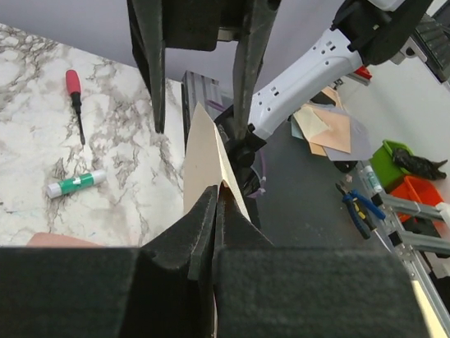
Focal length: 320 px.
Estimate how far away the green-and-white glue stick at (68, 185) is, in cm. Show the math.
True span ≈ 8.3 cm
Edges: (47, 192), (105, 174)
Apparent span = sqrt((105 - 47)^2 + (192 - 174)^2) = 61 px
Depth = focal length * true span / apparent span = 320 * 8.3 / 61 = 43.5 cm
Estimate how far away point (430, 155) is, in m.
2.346
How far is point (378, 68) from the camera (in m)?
2.837
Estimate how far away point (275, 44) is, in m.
0.773
